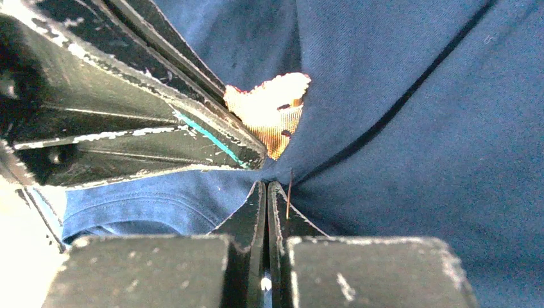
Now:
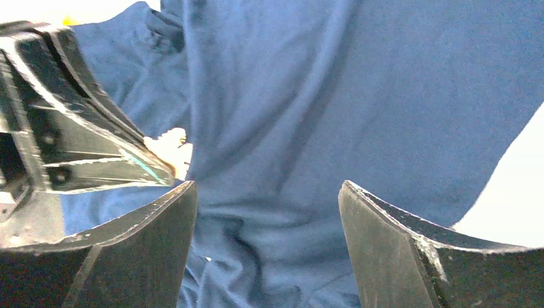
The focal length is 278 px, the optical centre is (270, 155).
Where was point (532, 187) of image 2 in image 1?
out of view
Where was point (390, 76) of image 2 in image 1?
out of view
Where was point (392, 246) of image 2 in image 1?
on the gripper
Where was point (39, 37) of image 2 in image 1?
out of view
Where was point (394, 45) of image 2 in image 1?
out of view
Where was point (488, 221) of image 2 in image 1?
out of view
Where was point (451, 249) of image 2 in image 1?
on the gripper
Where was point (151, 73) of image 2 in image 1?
out of view
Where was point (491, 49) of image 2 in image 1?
out of view
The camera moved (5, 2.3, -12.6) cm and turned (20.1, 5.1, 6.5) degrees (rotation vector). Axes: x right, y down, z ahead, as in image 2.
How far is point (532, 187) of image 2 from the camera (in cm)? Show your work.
Same point in image 1: out of view, so can't triangulate
Depth ≈ 19.5 cm
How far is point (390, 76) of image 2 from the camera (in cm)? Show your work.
Same point in image 1: out of view, so can't triangulate
Depth ≈ 24.4 cm
